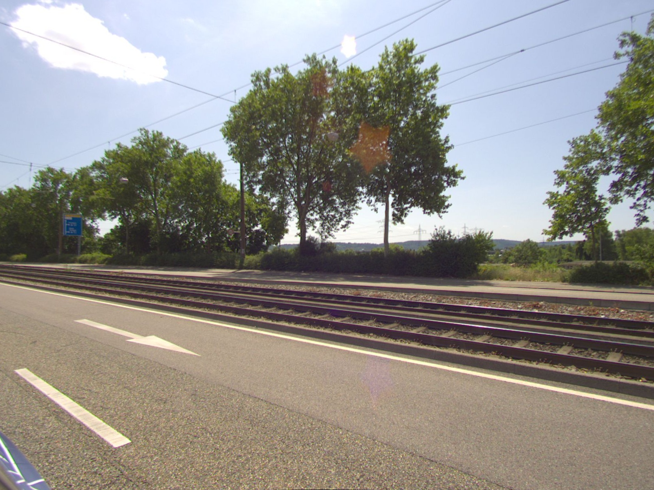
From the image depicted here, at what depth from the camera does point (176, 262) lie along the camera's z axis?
4662cm

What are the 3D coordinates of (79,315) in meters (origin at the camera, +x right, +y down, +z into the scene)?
(-5.97, 1.65, 9.82)

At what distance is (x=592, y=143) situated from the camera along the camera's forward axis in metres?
22.6

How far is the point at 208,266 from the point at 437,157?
26.6 meters

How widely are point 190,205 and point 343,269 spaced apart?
82.6 ft

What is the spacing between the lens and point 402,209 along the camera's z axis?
3341 centimetres

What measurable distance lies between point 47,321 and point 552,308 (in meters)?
12.1

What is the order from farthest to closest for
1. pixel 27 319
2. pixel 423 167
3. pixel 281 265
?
pixel 281 265 → pixel 423 167 → pixel 27 319

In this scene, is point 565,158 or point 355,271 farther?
point 355,271

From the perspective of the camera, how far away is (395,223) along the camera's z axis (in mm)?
34831

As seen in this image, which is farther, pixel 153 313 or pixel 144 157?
pixel 144 157

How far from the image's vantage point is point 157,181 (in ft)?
171

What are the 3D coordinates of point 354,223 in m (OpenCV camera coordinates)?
(2.35, -1.81, 34.79)

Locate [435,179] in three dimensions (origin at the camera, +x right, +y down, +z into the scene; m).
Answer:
(7.45, -4.35, 27.89)

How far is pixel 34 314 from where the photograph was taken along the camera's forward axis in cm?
1018

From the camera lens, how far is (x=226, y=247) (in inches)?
2076

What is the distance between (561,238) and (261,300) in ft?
57.6

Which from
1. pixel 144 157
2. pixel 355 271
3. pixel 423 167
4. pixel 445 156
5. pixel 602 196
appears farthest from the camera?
pixel 144 157

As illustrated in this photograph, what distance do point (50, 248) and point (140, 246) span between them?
3641 centimetres

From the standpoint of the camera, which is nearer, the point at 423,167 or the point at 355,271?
the point at 423,167

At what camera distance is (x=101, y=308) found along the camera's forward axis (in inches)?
434

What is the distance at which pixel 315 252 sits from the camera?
119 ft

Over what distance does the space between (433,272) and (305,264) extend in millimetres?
11267
